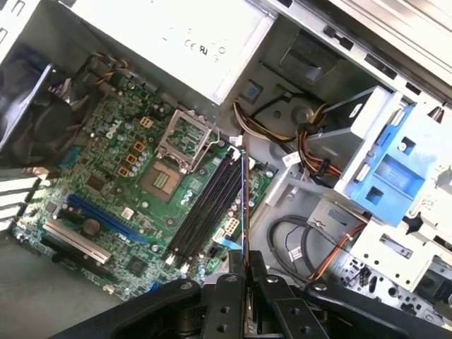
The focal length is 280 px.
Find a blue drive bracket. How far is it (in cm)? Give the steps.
Position in the image: (399, 164)
Edges: (369, 210), (430, 118)
Apparent size = √((430 − 369)² + (210 − 118)²) = 110 px
Real size ≈ 8.1 cm
Depth = focal length × real size / apparent size = 280 × 8.1 / 110 = 20.6 cm
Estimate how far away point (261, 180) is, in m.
0.354
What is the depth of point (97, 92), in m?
0.280
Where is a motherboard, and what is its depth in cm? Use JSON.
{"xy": [137, 213], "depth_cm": 35.1}
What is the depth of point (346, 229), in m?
0.317
